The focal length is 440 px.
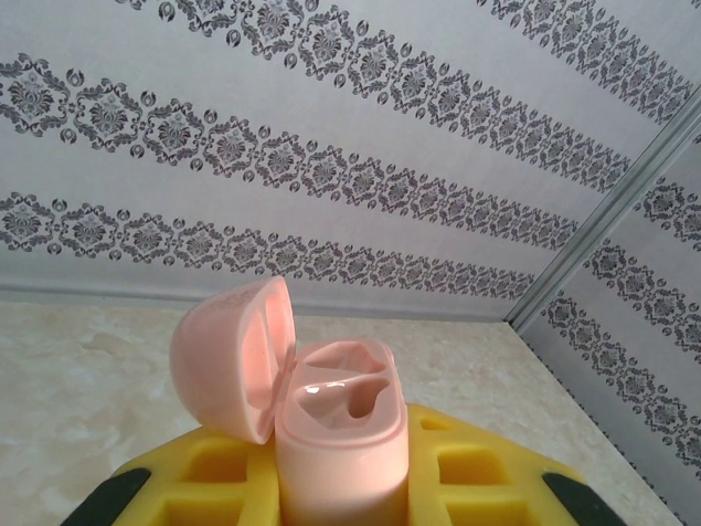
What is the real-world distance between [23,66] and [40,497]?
344 mm

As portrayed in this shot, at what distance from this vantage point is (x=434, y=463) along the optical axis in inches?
2.59

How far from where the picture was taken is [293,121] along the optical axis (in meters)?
0.480

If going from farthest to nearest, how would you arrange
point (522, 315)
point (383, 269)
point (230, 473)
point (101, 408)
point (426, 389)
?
point (522, 315) > point (383, 269) > point (426, 389) > point (101, 408) > point (230, 473)

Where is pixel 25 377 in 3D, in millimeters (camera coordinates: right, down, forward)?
(-293, 103, 382)

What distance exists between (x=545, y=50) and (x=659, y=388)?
57.8cm

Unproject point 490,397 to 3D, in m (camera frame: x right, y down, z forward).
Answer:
(0.216, 0.207, 0.670)

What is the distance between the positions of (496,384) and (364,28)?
21.81 inches

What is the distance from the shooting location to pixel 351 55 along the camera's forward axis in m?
0.459

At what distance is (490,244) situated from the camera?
768 mm

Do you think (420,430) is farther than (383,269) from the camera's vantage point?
No

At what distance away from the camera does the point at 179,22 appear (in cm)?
37.9

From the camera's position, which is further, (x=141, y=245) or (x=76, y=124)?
(x=141, y=245)

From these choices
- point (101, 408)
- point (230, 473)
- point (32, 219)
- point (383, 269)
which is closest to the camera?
point (230, 473)

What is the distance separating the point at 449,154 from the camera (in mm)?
598

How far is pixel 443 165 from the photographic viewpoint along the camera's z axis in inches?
23.89

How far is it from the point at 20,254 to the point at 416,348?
20.97 inches

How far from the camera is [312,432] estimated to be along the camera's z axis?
62mm

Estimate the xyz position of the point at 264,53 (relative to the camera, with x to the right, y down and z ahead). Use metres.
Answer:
(-0.084, -0.205, 0.424)

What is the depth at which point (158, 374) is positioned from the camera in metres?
0.446

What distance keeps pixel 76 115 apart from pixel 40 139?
0.134 ft

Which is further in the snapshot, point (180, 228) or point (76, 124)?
point (180, 228)

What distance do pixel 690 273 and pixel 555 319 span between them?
24.6cm
